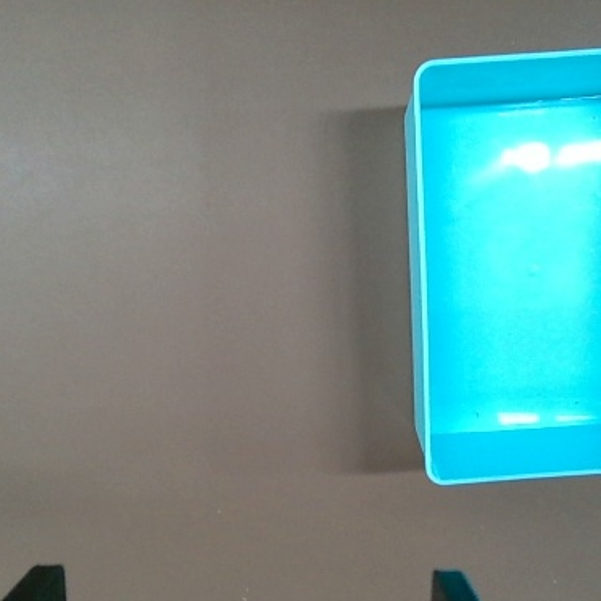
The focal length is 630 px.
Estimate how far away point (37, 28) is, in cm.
53.6
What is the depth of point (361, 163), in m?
0.56
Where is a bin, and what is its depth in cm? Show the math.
Position in the image: (421, 276)
Edges: (576, 51), (590, 474)
Apparent span = √((590 − 576)² + (474 − 51)²) = 423 px
Real span ≈ 32.8 cm
Depth = focal length × real span ÷ apparent span = 630 × 32.8 ÷ 423 = 48.9 cm
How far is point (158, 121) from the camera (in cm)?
55.0
